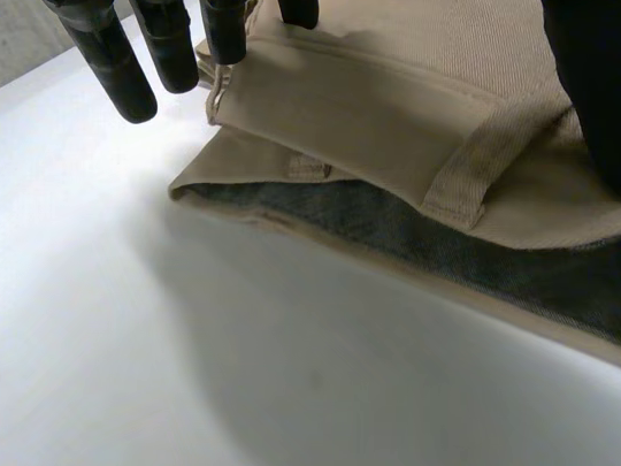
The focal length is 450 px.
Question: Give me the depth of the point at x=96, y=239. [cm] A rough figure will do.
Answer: Roughly 35 cm from the viewpoint.

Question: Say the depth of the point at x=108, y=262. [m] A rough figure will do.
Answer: 0.33 m from the camera.

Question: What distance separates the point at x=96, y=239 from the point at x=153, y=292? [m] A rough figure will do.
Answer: ~0.08 m

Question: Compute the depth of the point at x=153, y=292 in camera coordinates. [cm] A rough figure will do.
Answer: It's about 31 cm away.

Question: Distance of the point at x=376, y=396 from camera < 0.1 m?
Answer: Nope.

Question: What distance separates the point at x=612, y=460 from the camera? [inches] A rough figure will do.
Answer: The depth is 8 in.

